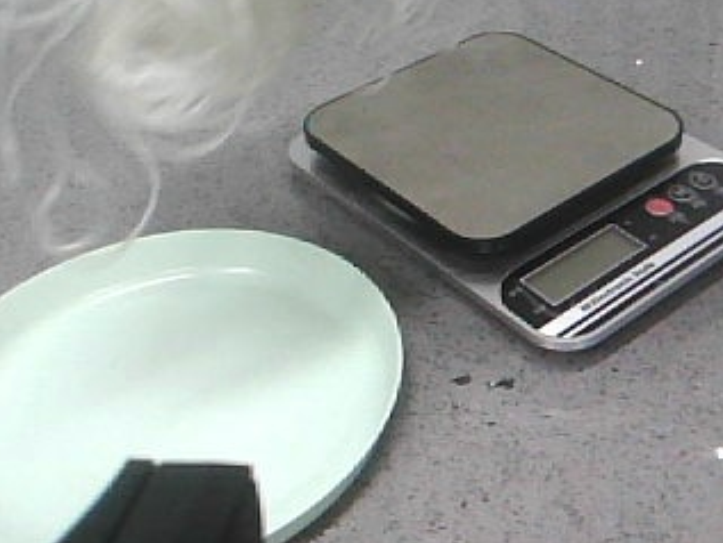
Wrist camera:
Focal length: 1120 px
What's the camera depth reading for point (566, 108) (centimetres)? No need to be exact.
Answer: About 52 centimeters.
quick q: point (277, 201) under 30 centimeters from the cam?
Answer: No.
Distance of point (226, 487) from the lens (centimetres)? No need to be exact.
Answer: About 10 centimeters.
How much is the distance from point (226, 487) to point (685, 80) (centimetres)? No need to be exact.
Answer: About 54 centimeters.
How far back from the lens is point (482, 491) (centimetres)? No need to be exact.
Answer: About 39 centimeters.
Checking: how far is point (715, 404) from my camera right now (centimetres)? No need to be exact.
Answer: About 41 centimeters.
I want the depth gap: how far behind point (206, 44) is point (685, 80) (centimetres)? No need to be exact.
Answer: About 26 centimeters.
